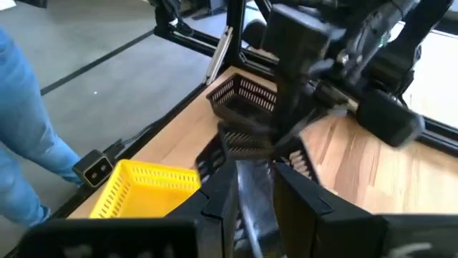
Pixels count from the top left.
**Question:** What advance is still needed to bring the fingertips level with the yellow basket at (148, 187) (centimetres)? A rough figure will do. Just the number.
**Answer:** 24

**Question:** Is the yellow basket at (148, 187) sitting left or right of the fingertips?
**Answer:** left

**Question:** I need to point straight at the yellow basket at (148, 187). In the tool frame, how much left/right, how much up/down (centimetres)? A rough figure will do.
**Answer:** 15 left and 18 down

